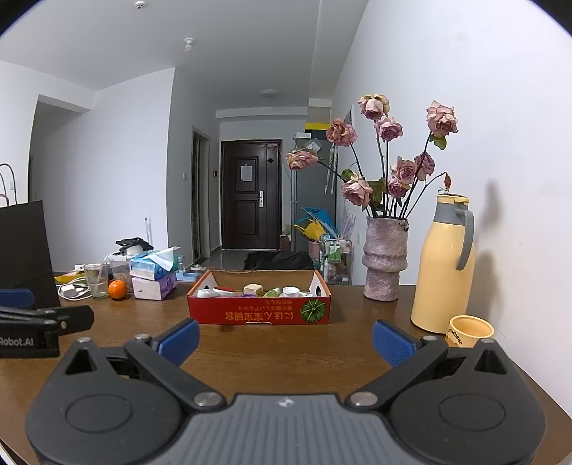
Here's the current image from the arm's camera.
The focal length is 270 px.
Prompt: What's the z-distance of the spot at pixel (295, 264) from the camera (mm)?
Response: Around 1810mm.

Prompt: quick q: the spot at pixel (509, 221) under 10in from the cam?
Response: No

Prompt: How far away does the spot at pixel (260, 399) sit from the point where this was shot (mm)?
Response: About 56mm.

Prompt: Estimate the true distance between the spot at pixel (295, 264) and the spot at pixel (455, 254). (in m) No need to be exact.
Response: Close to 1.37m.

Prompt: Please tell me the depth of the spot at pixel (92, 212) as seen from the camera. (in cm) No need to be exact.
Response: That's 270cm.

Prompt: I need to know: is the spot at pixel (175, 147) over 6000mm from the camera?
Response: No

